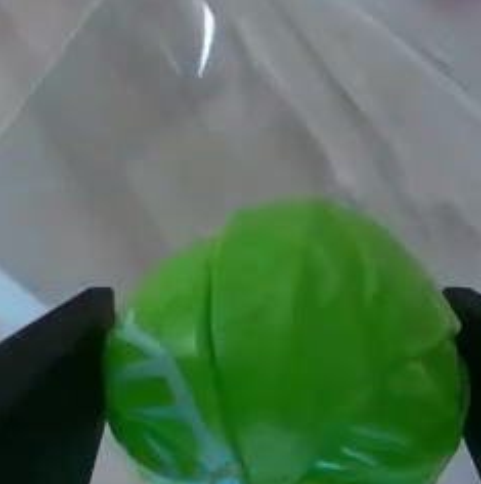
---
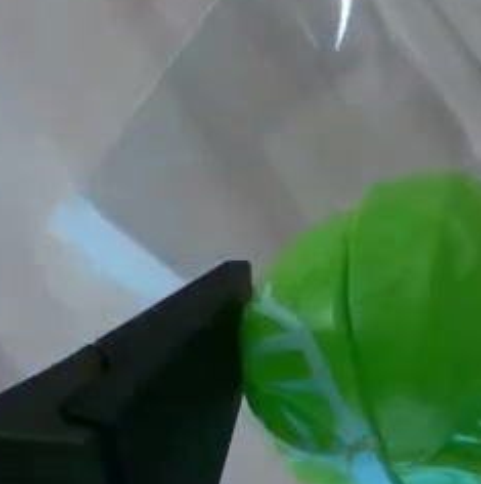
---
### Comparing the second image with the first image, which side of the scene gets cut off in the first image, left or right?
Left.

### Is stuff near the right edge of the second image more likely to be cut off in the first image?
No.

